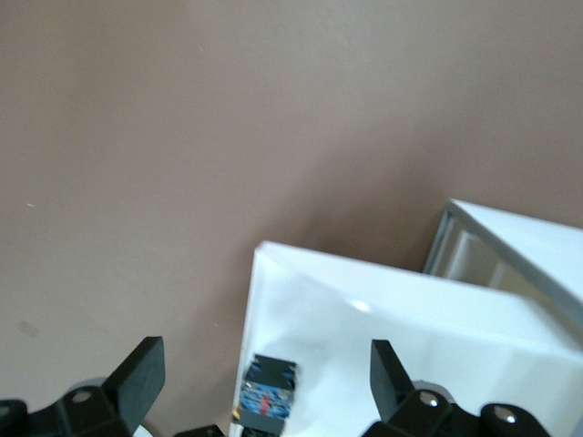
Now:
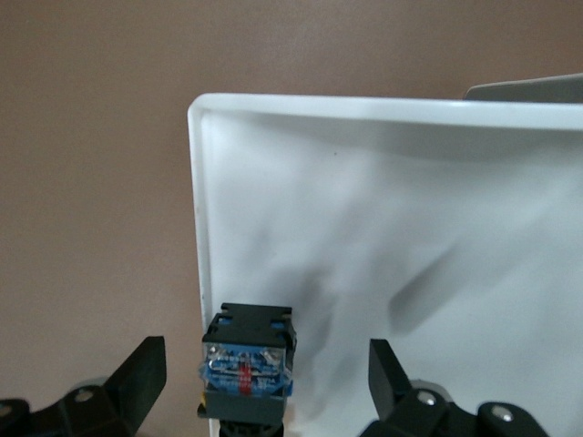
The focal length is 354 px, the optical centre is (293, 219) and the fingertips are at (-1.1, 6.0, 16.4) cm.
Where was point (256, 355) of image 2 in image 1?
[273, 392]
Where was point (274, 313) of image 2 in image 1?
[286, 366]
